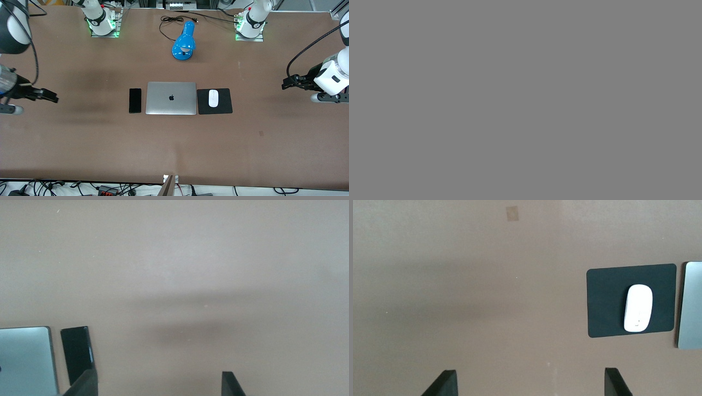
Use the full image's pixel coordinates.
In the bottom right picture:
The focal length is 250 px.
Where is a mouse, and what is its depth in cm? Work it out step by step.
Pixel: (638, 307)
Edges: (636, 332), (641, 284)
Size in the image = √((641 - 636)² + (332 - 284)²) = 48 px
Physical size ≈ 11.1 cm
Distance = focal length · physical size / size in the image = 250 · 11.1 / 48 = 57.8 cm
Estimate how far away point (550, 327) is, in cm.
57.2
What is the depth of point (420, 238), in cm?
51.8
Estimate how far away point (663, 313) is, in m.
0.584
